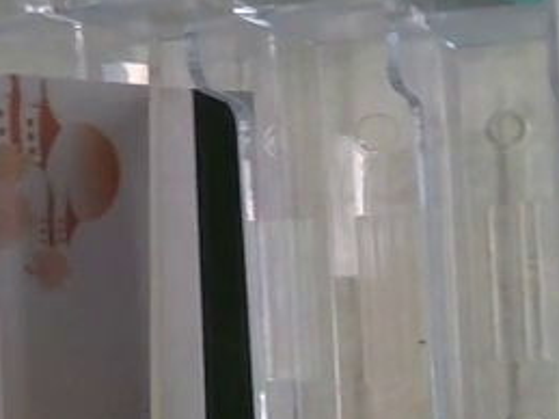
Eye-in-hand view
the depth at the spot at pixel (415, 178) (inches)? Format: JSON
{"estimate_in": 7.2}
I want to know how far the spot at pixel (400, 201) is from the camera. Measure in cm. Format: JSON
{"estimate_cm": 18.3}
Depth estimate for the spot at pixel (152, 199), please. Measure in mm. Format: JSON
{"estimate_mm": 115}
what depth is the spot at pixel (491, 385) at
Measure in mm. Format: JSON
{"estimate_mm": 181}
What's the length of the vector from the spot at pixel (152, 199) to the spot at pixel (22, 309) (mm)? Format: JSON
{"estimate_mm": 24}
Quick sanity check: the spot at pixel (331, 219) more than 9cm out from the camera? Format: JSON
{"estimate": true}
